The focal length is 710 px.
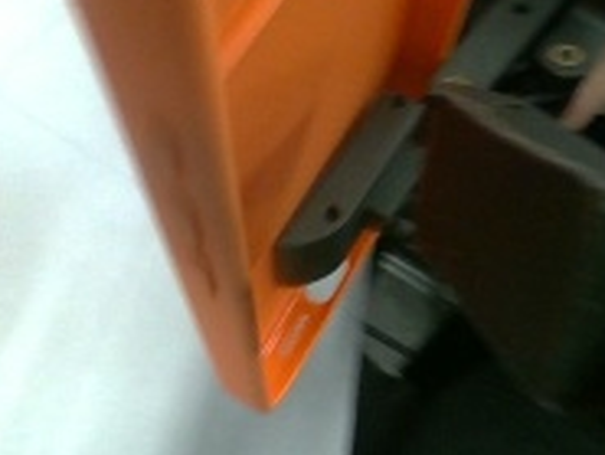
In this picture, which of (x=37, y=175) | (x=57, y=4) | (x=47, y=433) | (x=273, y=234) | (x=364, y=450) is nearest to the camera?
(x=273, y=234)

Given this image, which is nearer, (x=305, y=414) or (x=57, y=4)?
(x=305, y=414)

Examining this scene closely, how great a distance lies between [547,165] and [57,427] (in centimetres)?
18.4

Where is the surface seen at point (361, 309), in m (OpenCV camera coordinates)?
(0.025, 0.037, 0.342)

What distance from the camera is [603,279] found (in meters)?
0.085

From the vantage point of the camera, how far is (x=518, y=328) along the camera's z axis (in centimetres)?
9.6

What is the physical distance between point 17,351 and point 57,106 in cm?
12.6

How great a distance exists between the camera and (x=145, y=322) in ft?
0.873

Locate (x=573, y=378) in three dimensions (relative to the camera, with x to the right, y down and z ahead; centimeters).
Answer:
(3.0, 1.7, 9.1)

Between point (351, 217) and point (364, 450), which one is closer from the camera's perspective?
point (351, 217)

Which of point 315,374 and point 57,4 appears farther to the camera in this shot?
point 57,4

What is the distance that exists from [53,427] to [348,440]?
0.124 metres

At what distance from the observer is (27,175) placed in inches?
10.73

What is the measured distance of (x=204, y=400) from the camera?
0.861 ft

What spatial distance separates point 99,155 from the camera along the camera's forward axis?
0.995 feet

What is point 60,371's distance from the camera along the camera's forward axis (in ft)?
0.764

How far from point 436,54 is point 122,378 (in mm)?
155

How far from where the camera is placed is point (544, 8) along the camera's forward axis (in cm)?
15.6

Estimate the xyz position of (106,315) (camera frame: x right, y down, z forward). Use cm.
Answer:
(-7.3, 3.3, 25.7)

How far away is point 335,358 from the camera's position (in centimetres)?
31.6

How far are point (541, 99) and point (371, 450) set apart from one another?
0.611ft

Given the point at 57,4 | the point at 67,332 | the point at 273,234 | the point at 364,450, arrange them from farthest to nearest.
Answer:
the point at 57,4
the point at 364,450
the point at 67,332
the point at 273,234

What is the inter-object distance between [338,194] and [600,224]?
0.213 ft
